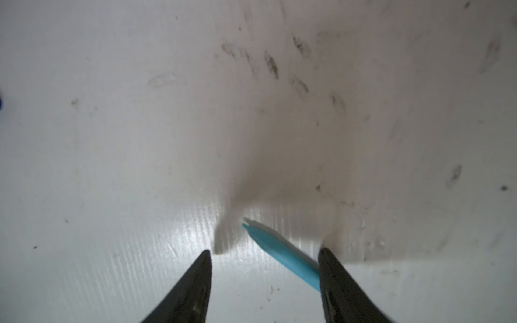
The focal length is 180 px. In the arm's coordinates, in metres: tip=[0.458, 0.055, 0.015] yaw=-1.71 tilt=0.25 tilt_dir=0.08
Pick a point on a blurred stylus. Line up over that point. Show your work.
Blurred stylus: at (280, 257)
Where the gripper would land: (260, 260)
Error right in the image ~ 0.010 m
Error up in the image ~ 0.004 m
Image right, in the arm's axes = (cos(yaw), sin(yaw)) = (cos(-1.71), sin(-1.71)) = (-0.139, -0.990)
Image up, in the arm's axes = (-sin(yaw), cos(yaw)) = (0.990, -0.139)
Move = error right * image right + error up * image up = 0.010 * (-0.139, -0.990) + 0.004 * (0.990, -0.139) = (0.003, -0.010) m
Target = tip + move = (0.458, 0.055) + (0.003, -0.010) = (0.461, 0.045) m
Length of the move = sqrt(0.003**2 + (-0.010)**2) = 0.010 m
Lined up to begin with (within 0.02 m)? 0.010 < 0.02, so yes
